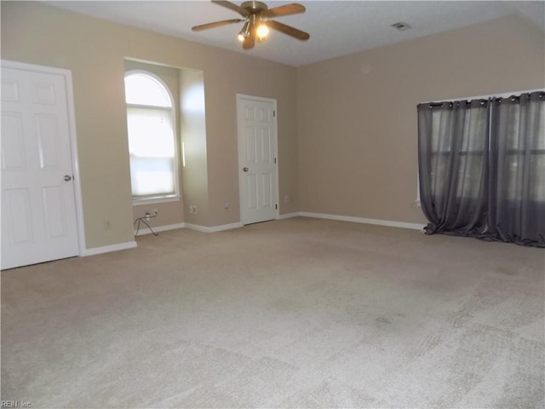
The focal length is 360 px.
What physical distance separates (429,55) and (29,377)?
18.7 ft

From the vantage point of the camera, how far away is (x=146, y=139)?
18.4 ft

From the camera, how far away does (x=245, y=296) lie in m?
2.98

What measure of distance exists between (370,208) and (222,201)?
2464 mm

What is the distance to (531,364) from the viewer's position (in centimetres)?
194

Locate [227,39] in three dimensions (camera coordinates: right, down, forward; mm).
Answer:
(-643, -2370, 5246)

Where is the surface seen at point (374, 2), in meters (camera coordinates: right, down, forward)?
(1.13, -2.23, 4.05)

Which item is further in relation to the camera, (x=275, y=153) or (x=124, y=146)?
(x=275, y=153)

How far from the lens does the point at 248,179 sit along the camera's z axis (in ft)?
20.5

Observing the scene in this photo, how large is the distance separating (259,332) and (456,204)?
12.5ft

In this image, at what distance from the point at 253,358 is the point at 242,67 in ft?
16.5

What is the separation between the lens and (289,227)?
5.98m

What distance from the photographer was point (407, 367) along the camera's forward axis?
194 cm

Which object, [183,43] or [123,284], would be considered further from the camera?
[183,43]

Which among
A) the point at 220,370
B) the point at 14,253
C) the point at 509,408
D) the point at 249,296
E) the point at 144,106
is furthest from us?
the point at 144,106

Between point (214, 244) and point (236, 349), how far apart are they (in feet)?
9.21

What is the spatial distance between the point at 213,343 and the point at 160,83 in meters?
4.65

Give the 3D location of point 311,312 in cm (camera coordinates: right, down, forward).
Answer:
(28, 79, 266)

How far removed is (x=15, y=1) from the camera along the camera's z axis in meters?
3.78

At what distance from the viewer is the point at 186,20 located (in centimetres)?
447

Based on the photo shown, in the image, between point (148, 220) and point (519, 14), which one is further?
point (148, 220)

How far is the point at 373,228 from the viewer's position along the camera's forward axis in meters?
5.71

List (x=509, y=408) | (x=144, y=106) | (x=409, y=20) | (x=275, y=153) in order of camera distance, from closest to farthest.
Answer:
(x=509, y=408) → (x=409, y=20) → (x=144, y=106) → (x=275, y=153)
